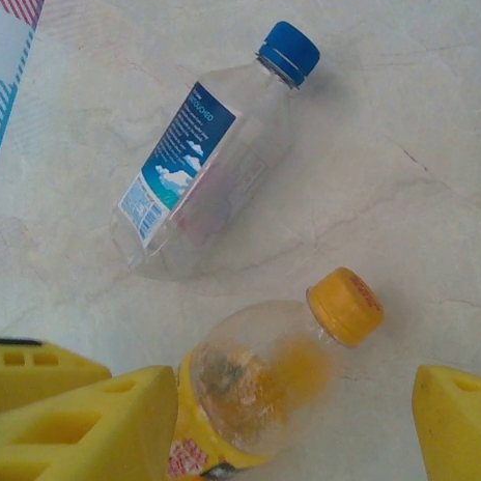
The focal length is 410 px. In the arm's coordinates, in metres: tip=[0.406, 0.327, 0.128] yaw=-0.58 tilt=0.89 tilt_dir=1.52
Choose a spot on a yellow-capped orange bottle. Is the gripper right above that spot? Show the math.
Yellow-capped orange bottle: pixel (257, 382)
Spot straight below the gripper: (424, 366)
Gap right in the picture ~ -0.057 m
Gap up in the picture ~ -0.005 m
Picture right, in the arm's axes = (cos(yaw), sin(yaw)) = (cos(-0.58), sin(-0.58)) = (0.836, -0.548)
Picture up, in the arm's axes = (-sin(yaw), cos(yaw)) = (0.548, 0.836)
Move = gap right * picture right + gap up * picture up = -0.057 * (0.836, -0.548) + (-0.005) * (0.548, 0.836) = (-0.050, 0.027) m
Goal = tip + move = (0.406, 0.327) + (-0.050, 0.027) = (0.356, 0.354) m
Length of the move = sqrt((-0.050)**2 + 0.027**2) = 0.057 m
Lined up (within 0.02 m)? 0.057 >= 0.02, so no
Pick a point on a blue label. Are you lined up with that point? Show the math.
Blue label: pixel (187, 139)
Spot straight below the gripper: (424, 366)
Gap right in the picture ~ -0.097 m
Gap up in the picture ~ 0.116 m
Picture right, in the arm's axes = (cos(yaw), sin(yaw)) = (cos(-0.58), sin(-0.58)) = (0.836, -0.548)
Picture up, in the arm's axes = (-sin(yaw), cos(yaw)) = (0.548, 0.836)
Move = gap right * picture right + gap up * picture up = -0.097 * (0.836, -0.548) + 0.116 * (0.548, 0.836) = (-0.018, 0.150) m
Goal = tip + move = (0.406, 0.327) + (-0.018, 0.150) = (0.388, 0.477) m
Length of the move = sqrt((-0.018)**2 + 0.150**2) = 0.151 m
Lined up (within 0.02 m)? 0.151 >= 0.02, so no
